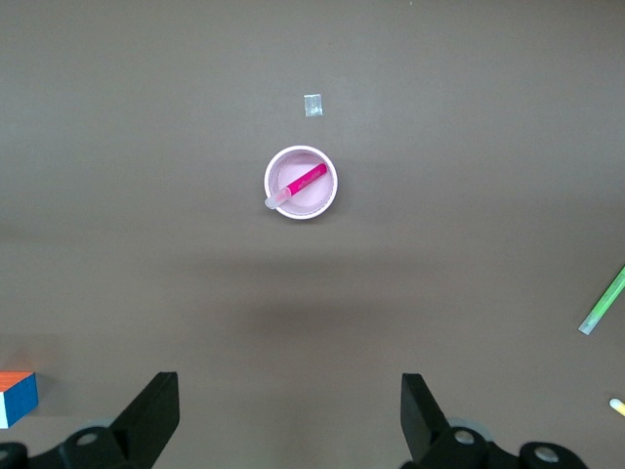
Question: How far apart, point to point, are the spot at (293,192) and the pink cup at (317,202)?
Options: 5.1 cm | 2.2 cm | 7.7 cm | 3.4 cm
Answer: 5.1 cm

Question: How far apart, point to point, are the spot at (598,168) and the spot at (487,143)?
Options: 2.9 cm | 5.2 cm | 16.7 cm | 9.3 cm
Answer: 16.7 cm

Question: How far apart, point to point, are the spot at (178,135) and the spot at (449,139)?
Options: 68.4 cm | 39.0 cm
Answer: 39.0 cm

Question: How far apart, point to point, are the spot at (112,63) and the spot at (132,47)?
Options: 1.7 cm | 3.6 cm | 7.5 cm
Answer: 3.6 cm

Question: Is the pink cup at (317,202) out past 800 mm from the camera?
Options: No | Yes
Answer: No

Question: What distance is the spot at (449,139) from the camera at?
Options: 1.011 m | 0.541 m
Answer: 0.541 m

